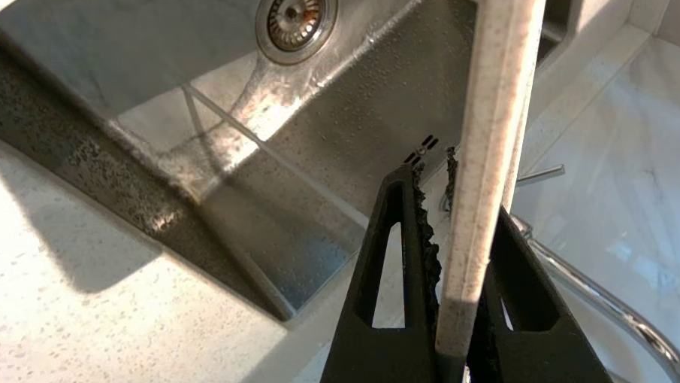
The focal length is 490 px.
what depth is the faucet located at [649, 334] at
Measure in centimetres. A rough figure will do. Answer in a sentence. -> From the viewpoint of this photo, the faucet located at [649, 334] is 45 cm away.
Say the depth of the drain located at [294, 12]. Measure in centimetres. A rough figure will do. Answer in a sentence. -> The camera sees the drain located at [294, 12] at a depth of 56 cm.
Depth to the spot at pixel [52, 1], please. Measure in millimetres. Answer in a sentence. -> The depth of the spot at pixel [52, 1] is 392 mm.
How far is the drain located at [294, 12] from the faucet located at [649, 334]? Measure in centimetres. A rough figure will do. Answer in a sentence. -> In the real scene, the drain located at [294, 12] and the faucet located at [649, 334] are separated by 51 cm, point to point.
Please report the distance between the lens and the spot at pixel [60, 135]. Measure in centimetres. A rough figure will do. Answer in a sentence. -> The spot at pixel [60, 135] lies at roughly 33 cm from the camera.
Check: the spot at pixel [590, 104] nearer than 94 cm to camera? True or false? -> True.
